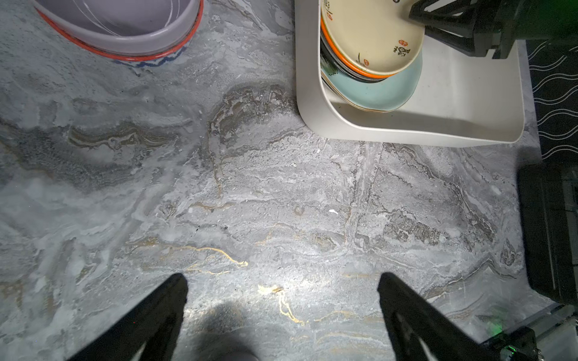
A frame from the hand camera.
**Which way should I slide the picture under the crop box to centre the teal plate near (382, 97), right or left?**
Left.

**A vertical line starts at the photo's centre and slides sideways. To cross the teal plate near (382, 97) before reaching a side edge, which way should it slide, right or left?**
Right.

